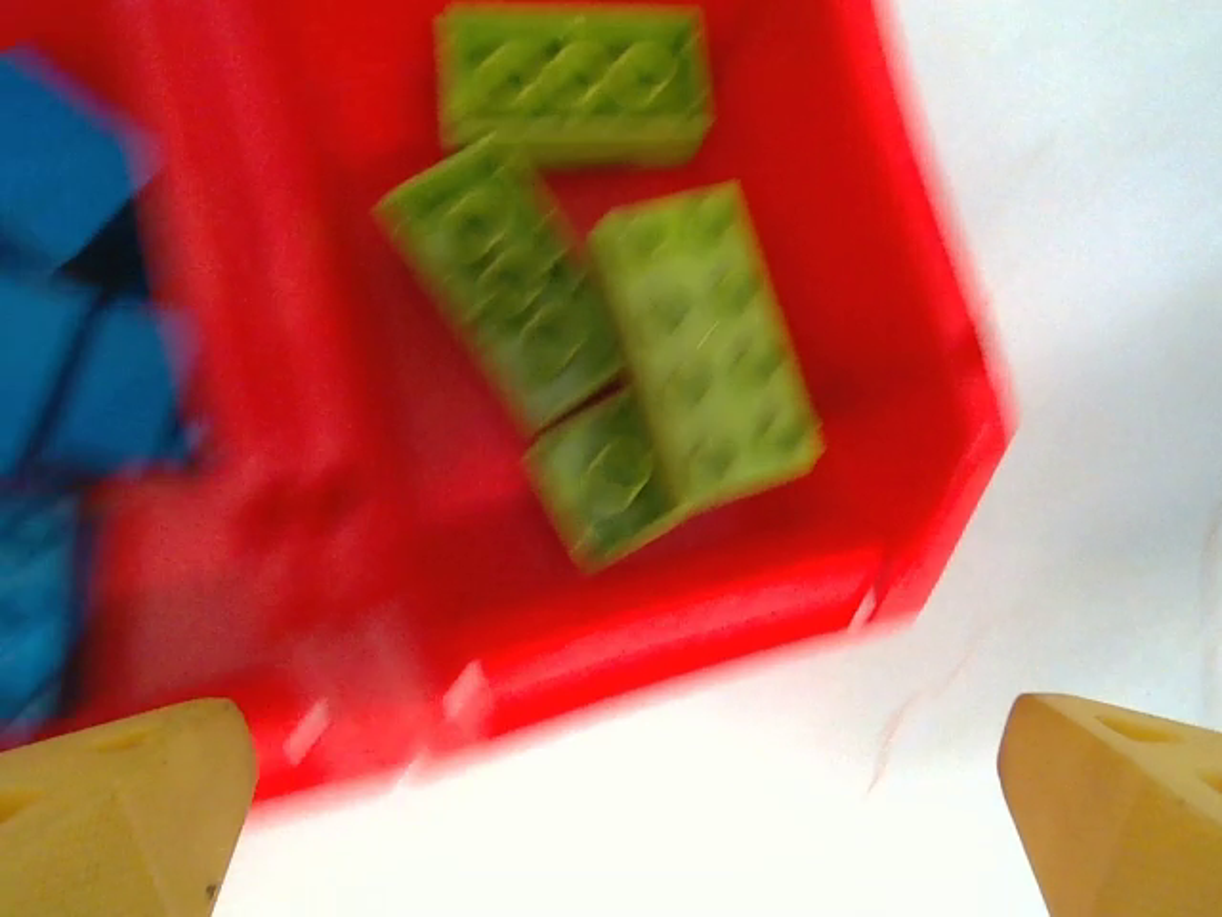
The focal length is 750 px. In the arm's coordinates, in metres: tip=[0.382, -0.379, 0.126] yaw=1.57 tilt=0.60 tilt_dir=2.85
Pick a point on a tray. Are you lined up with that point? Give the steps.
Tray: at (764, 612)
Where the gripper would land if lowered straight down: (569, 669)
Gap right in the image ≈ 0.042 m
Gap up in the image ≈ 0.010 m
Image right, in the arm's axes = (cos(yaw), sin(yaw)) = (cos(1.57), sin(1.57)) = (0.001, 1.000)
Image up, in the arm's axes = (-sin(yaw), cos(yaw)) = (-1.000, 0.001)
Move = gap right × image right + gap up × image up = 0.042 × (0.001, 1.000) + 0.010 × (-1.000, 0.001) = (-0.010, 0.042) m
Target = tip + move = (0.382, -0.379) + (-0.010, 0.042) = (0.372, -0.337) m
Distance to move = √((-0.010)² + 0.042²) = 0.043 m
Lined up (within 0.02 m)? 0.043 ≥ 0.02, so no
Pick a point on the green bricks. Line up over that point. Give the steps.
Green bricks: at (697, 344)
Where the gripper would land if lowered straight down: (569, 669)
Gap right in the image ≈ 0.029 m
Gap up in the image ≈ 0.067 m
Image right, in the arm's axes = (cos(yaw), sin(yaw)) = (cos(1.57), sin(1.57)) = (0.001, 1.000)
Image up, in the arm's axes = (-sin(yaw), cos(yaw)) = (-1.000, 0.001)
Move = gap right × image right + gap up × image up = 0.029 × (0.001, 1.000) + 0.067 × (-1.000, 0.001) = (-0.067, 0.029) m
Target = tip + move = (0.382, -0.379) + (-0.067, 0.029) = (0.315, -0.350) m
Distance to move = √((-0.067)² + 0.029²) = 0.073 m
Lined up before the move (within 0.02 m)? 0.073 ≥ 0.02, so no
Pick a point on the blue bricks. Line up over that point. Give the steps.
Blue bricks: at (77, 383)
Where the gripper would land if lowered straight down: (569, 669)
Gap right in the image ≈ -0.096 m
Gap up in the image ≈ 0.057 m
Image right, in the arm's axes = (cos(yaw), sin(yaw)) = (cos(1.57), sin(1.57)) = (0.001, 1.000)
Image up, in the arm's axes = (-sin(yaw), cos(yaw)) = (-1.000, 0.001)
Move = gap right × image right + gap up × image up = -0.096 × (0.001, 1.000) + 0.057 × (-1.000, 0.001) = (-0.057, -0.096) m
Target = tip + move = (0.382, -0.379) + (-0.057, -0.096) = (0.325, -0.475) m
Distance to move = √((-0.057)² + (-0.096)²) = 0.112 m
Lined up before the move (within 0.02 m)? 0.112 ≥ 0.02, so no
